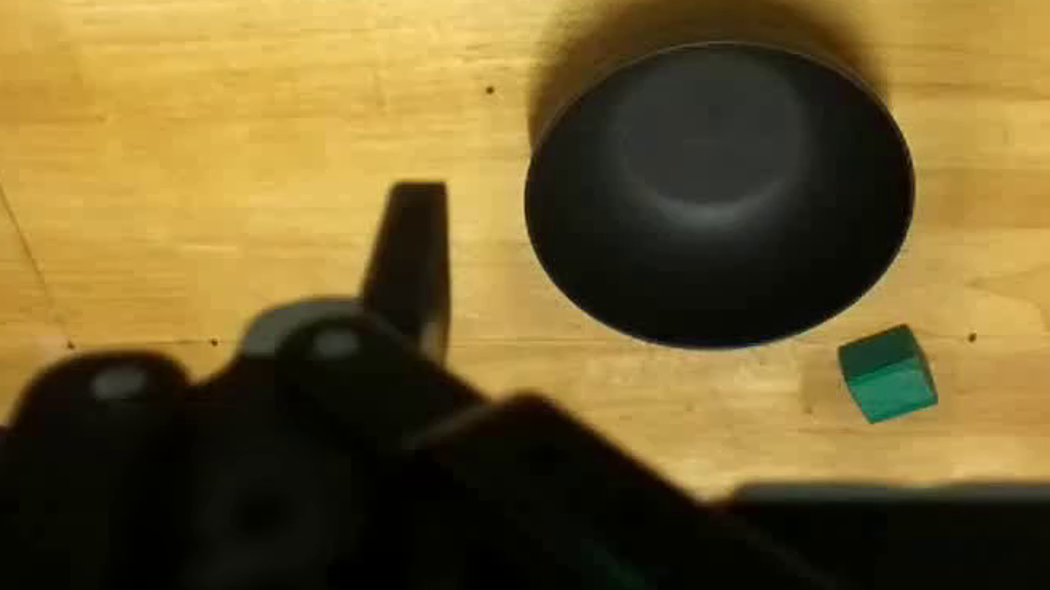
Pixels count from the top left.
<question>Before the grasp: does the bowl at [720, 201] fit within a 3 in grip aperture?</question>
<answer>nope</answer>
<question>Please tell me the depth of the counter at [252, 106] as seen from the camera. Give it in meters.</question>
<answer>approx. 0.597 m</answer>
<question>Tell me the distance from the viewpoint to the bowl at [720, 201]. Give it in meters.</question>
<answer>approx. 0.618 m</answer>
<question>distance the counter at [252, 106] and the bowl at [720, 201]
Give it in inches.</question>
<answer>approx. 9.7 in</answer>
